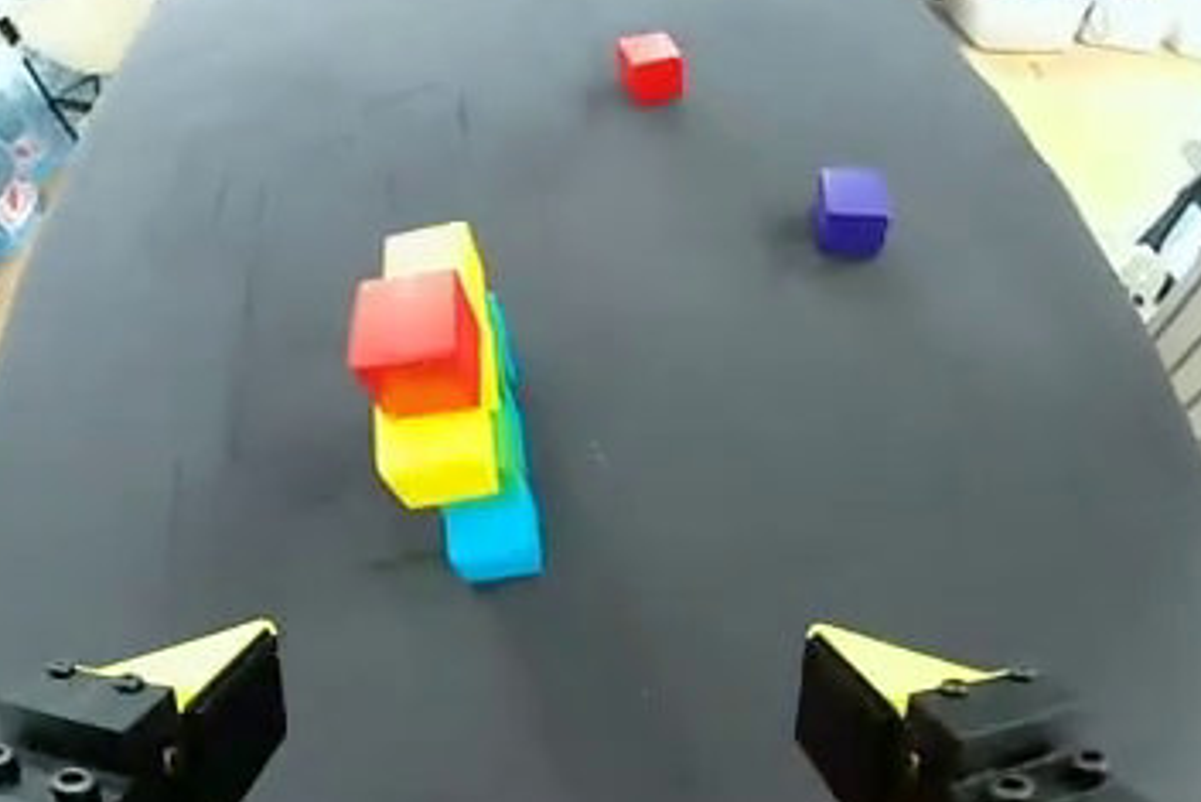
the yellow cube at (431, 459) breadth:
35 mm
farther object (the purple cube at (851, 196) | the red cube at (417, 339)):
the purple cube
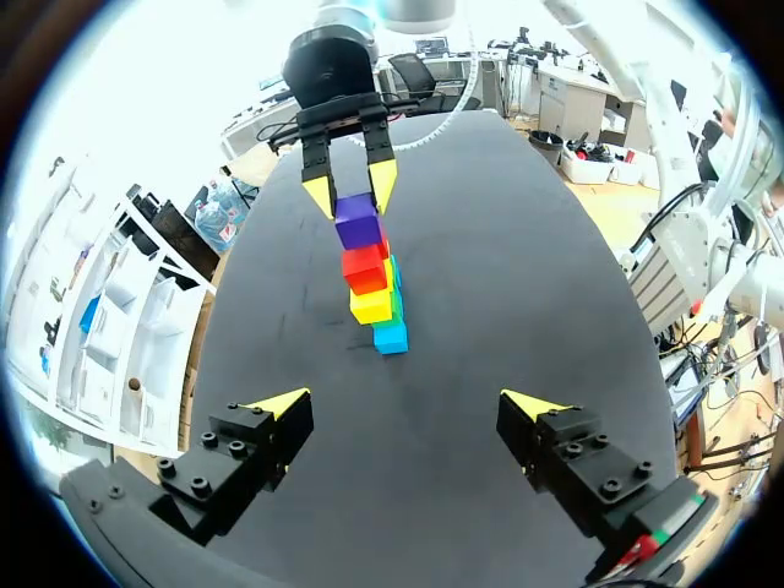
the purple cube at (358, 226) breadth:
31 mm
